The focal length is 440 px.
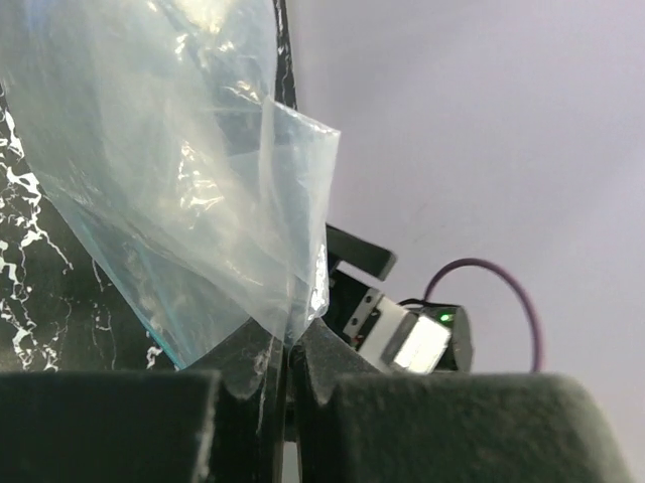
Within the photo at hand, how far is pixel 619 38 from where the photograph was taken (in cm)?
61.1

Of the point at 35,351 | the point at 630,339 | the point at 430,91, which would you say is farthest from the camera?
the point at 430,91

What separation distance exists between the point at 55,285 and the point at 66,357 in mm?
68

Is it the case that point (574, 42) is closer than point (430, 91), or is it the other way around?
point (574, 42)

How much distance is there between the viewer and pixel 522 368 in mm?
694

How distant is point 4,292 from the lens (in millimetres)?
343

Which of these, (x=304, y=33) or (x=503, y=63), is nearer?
(x=503, y=63)

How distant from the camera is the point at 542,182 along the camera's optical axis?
2.181 ft

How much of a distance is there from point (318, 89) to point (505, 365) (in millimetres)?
579

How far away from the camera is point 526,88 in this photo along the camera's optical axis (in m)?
0.665

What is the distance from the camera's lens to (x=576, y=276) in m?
0.654

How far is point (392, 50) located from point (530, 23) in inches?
8.23

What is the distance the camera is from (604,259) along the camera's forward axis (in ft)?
2.088

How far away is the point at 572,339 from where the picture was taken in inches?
26.10

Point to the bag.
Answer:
[177, 181]

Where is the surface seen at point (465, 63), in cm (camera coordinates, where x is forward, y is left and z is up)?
(70.1, -22.4, 28.0)

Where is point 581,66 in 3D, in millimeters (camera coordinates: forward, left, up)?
(633, -362, 246)

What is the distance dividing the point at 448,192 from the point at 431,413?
2.389 feet
